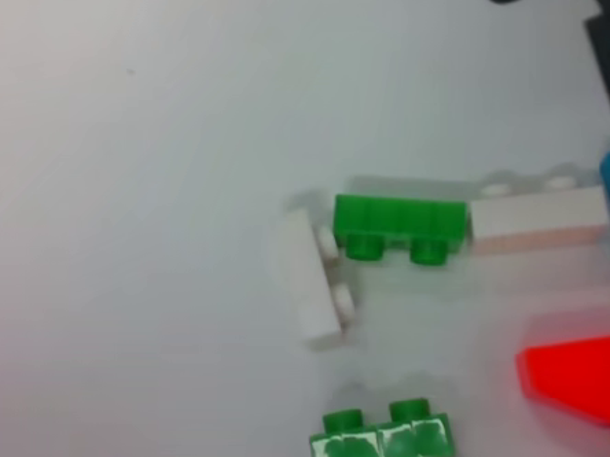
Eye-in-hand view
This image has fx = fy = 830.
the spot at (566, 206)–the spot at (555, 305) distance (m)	0.025
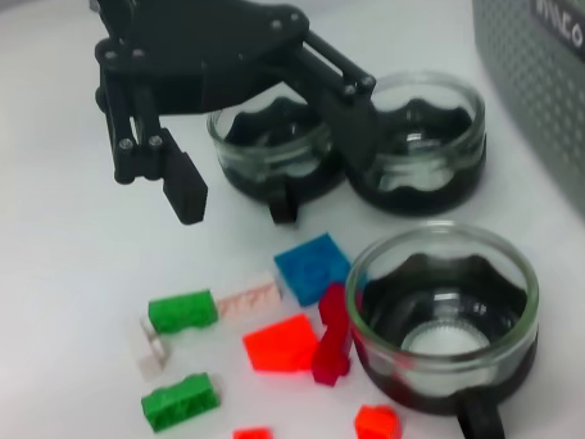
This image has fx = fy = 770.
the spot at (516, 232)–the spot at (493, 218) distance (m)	0.015
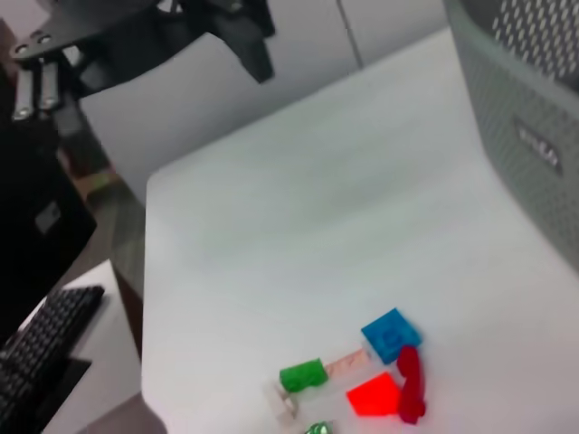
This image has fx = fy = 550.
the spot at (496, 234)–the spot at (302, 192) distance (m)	0.218
